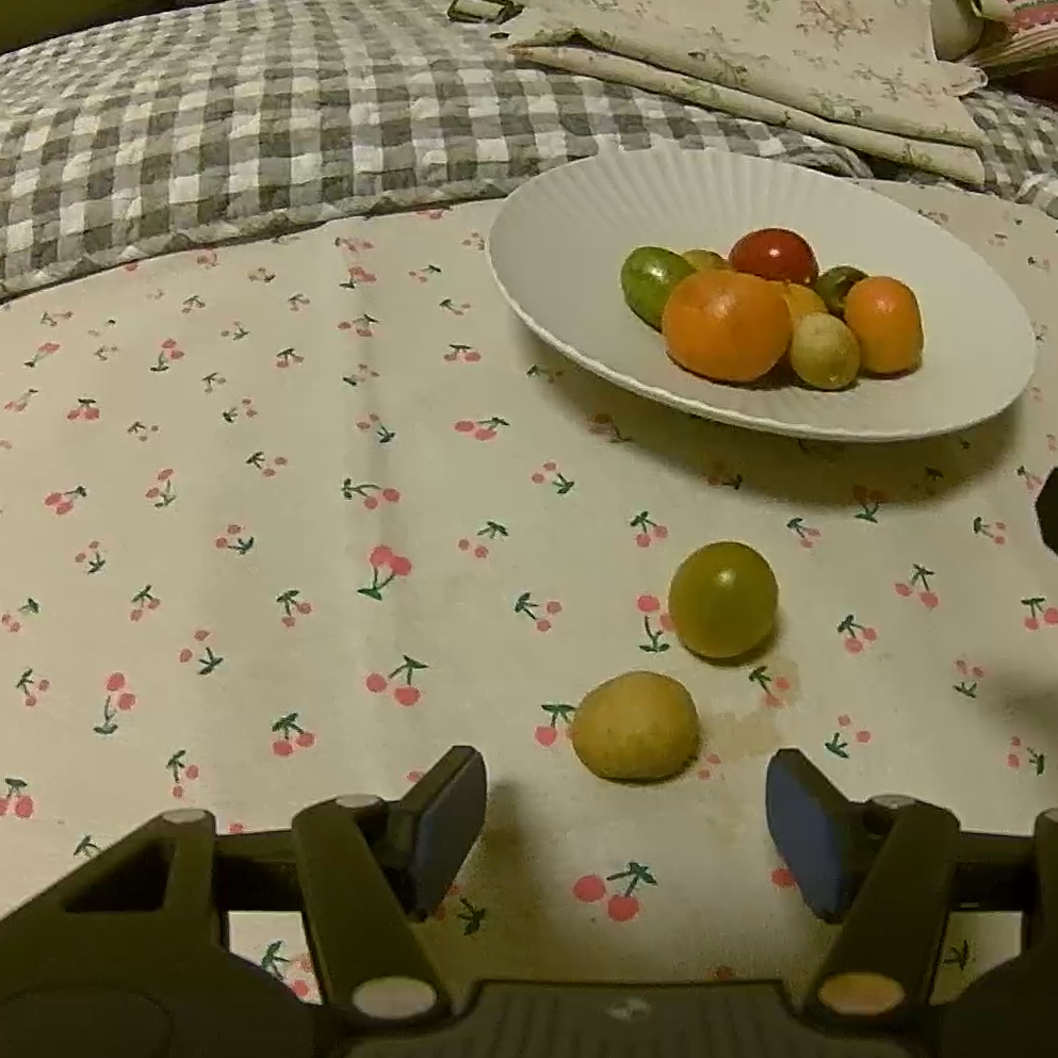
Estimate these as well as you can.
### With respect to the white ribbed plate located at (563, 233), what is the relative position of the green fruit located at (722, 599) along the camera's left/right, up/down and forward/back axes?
Right: 4.9 centimetres, down: 14.1 centimetres, back: 9.9 centimetres.

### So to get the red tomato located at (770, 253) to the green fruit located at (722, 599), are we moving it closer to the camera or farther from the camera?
Closer.

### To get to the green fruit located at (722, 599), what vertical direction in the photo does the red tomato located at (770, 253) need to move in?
Down.

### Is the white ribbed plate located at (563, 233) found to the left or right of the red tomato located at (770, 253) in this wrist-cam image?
Left.

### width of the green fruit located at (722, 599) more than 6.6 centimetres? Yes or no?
No.

